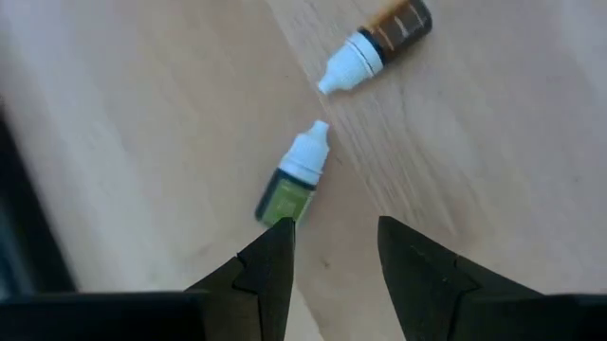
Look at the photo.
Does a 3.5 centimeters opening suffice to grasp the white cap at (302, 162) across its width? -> Yep
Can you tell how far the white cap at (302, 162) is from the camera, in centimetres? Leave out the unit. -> 12.4
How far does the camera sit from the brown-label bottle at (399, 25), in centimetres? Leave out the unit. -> 11.4
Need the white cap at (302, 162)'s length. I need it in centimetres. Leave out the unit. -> 2.5
